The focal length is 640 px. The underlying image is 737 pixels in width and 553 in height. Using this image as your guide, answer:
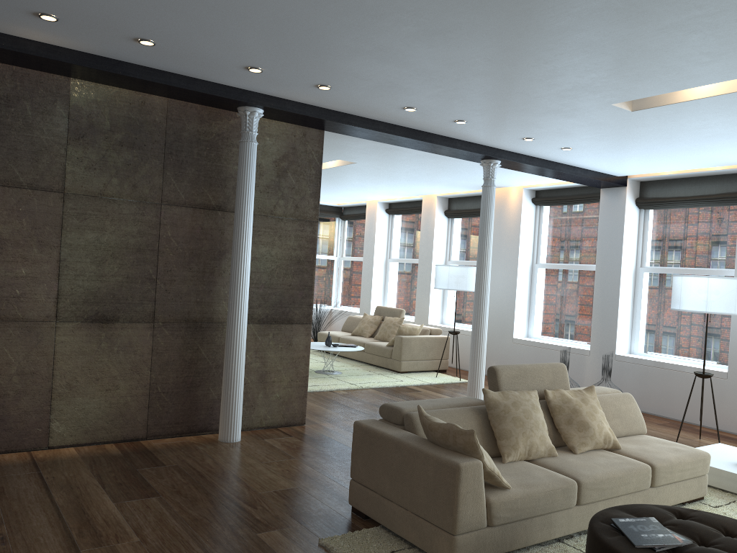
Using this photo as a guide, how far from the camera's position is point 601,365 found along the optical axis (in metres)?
8.60

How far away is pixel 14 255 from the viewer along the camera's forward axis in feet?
15.7

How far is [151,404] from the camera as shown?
17.8 feet

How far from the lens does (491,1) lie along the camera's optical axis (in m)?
3.33

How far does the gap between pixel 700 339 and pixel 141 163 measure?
6.71 meters

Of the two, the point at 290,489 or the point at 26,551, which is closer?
the point at 26,551

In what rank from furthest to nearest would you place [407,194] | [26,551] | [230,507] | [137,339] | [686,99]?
[407,194] → [137,339] → [686,99] → [230,507] → [26,551]

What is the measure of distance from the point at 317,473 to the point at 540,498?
1822 millimetres

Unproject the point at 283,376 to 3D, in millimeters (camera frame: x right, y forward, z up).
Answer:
(-812, 6127, -957)

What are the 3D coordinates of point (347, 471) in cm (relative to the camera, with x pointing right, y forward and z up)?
(-16, 491, -150)

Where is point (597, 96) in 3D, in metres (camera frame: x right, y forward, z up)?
(1.74, 4.87, 1.37)

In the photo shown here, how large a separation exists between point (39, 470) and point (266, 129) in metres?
3.36

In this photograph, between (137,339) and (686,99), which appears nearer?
(686,99)

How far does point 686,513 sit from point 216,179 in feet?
14.2

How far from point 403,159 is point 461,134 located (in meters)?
1.71

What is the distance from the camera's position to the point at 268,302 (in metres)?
6.00

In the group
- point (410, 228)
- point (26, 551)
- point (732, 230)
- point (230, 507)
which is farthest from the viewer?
point (410, 228)

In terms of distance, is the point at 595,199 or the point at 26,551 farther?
the point at 595,199

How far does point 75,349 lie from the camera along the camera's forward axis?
16.6ft

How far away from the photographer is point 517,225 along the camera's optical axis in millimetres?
9945

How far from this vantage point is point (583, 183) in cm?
838

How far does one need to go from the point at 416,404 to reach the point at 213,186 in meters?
2.76

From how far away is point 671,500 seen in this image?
4.46 metres
